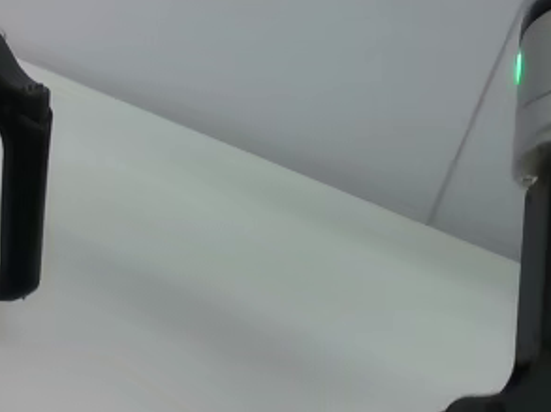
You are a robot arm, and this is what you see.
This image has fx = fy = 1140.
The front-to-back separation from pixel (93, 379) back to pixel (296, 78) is 15.2 in.
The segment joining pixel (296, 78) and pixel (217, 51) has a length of 2.5 in.
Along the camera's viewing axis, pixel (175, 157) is 31.7 in out.
